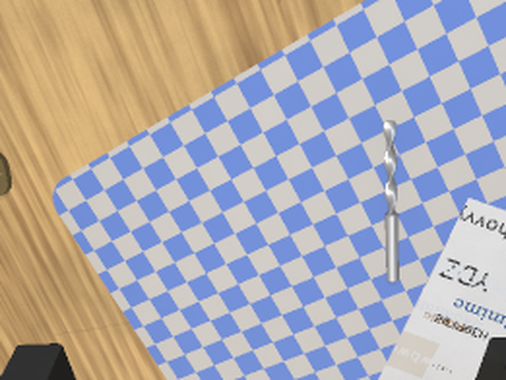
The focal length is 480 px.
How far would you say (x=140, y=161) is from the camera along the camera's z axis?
0.22m

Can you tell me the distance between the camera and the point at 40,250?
0.25 m

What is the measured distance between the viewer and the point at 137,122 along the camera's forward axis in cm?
22.0

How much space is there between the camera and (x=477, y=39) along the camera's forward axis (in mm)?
183

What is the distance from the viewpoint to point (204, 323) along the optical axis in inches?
9.46

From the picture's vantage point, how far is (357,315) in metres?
0.22
